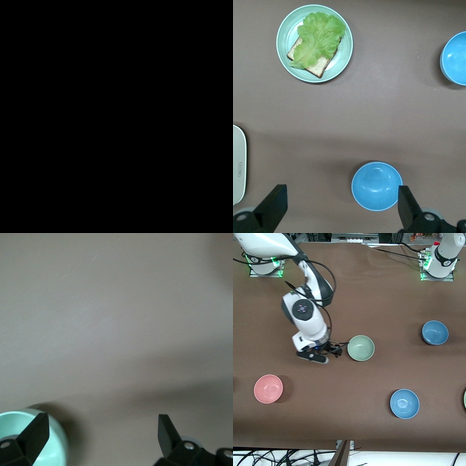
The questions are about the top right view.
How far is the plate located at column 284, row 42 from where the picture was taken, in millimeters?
496 millimeters.
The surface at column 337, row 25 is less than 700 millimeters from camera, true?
Yes.
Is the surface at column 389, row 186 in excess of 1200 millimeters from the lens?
No.
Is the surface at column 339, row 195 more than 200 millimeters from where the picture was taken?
Yes.
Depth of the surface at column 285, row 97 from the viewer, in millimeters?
524 millimeters.
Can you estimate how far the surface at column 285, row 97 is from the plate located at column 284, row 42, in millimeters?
144 millimeters.
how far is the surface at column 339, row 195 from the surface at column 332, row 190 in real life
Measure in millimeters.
28 millimeters.
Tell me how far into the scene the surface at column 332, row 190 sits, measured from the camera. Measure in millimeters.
546 millimeters.
